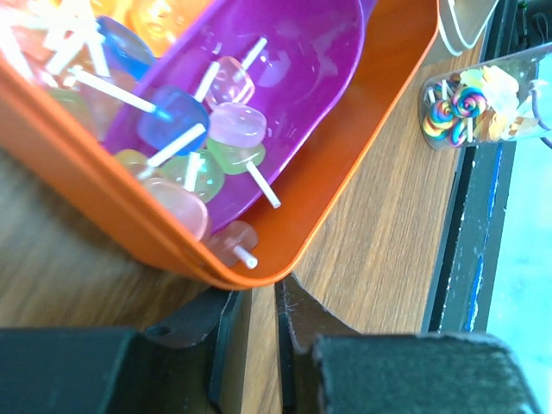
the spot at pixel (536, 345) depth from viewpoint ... 52.3 cm
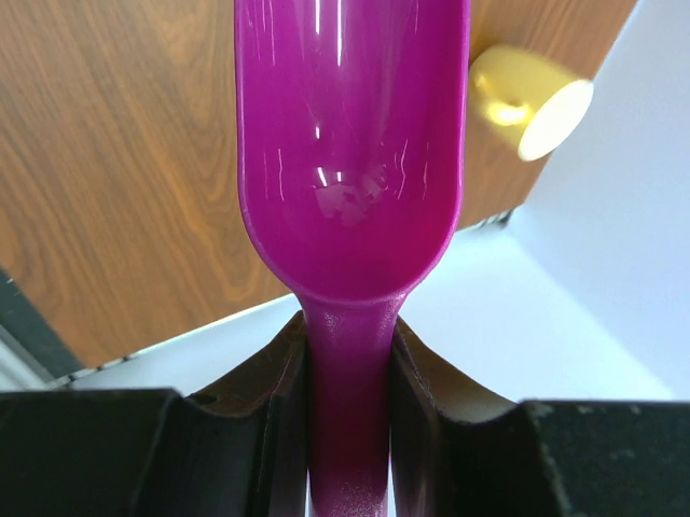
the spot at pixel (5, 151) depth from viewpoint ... 27.6 cm
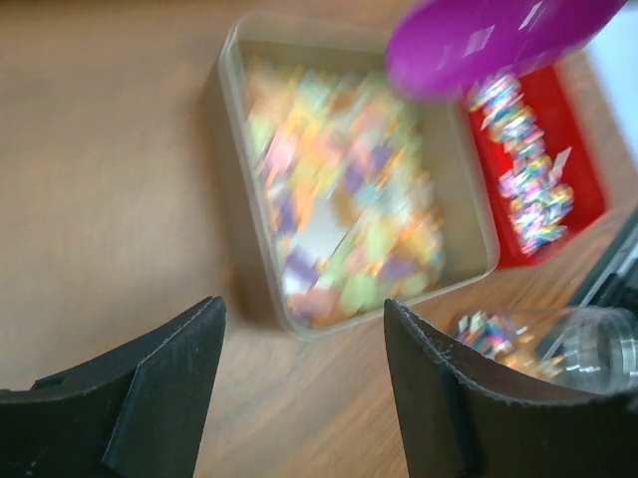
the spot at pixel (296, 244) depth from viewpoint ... 27.2 cm
